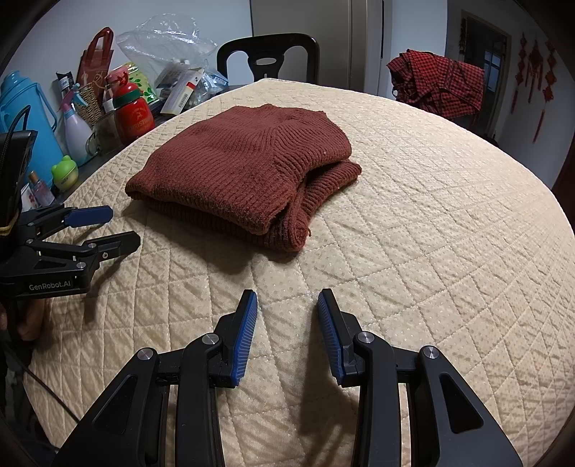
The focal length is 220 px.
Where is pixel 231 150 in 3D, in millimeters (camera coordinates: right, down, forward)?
(-47, -76, 175)

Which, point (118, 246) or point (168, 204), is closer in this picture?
point (118, 246)

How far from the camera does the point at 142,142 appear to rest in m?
0.303

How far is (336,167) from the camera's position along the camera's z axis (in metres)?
0.182

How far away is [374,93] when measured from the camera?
0.973 metres

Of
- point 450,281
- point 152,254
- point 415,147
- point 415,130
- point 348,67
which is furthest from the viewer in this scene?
point 348,67

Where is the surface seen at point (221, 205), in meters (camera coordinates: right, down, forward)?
(-0.041, -0.021, 0.136)

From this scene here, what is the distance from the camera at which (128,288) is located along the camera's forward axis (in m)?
0.134

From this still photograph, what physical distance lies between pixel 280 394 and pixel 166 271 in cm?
11.6

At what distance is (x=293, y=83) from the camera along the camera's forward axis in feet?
1.603

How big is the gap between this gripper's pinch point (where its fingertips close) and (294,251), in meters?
0.036

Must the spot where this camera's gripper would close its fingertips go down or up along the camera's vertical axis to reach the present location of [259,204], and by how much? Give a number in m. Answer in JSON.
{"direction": "up", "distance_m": 0.057}

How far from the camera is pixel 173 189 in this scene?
151 millimetres

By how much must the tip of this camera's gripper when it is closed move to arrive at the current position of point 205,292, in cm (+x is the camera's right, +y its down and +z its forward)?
(-5.4, 0.0, 0.6)

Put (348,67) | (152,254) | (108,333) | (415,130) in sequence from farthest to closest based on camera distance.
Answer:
1. (348,67)
2. (415,130)
3. (152,254)
4. (108,333)

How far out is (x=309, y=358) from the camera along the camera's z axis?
0.108 meters

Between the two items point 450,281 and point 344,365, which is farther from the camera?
point 450,281

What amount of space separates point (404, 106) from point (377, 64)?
805 millimetres

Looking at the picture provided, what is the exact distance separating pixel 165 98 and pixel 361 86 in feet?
2.703

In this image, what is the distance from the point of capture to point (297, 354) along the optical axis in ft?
0.360

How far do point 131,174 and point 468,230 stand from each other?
40.3 centimetres

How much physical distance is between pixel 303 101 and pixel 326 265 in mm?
359

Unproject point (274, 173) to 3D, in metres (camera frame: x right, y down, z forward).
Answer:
(-0.007, -0.045, 0.146)

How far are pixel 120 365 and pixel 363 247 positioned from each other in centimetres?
19.4

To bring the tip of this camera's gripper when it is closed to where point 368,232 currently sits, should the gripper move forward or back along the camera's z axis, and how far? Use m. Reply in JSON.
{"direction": "forward", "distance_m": 0.032}

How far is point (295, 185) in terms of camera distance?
0.484 feet

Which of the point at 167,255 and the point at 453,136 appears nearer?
the point at 167,255
